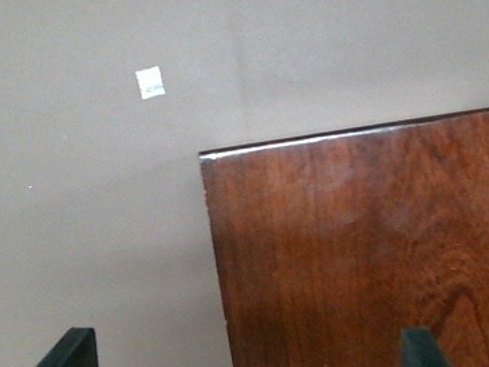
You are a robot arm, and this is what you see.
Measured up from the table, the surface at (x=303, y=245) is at 8.4 inches.
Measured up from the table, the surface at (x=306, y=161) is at 8.4 inches.
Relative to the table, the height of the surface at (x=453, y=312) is 8.5 inches.
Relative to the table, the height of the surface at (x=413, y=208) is 8.4 inches.
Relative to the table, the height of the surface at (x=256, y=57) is 0.0 inches.
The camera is 21.7 inches above the table.
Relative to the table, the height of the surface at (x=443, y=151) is 8.5 inches.
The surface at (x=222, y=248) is 8.5 inches above the table.
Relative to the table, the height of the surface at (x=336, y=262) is 8.4 inches.
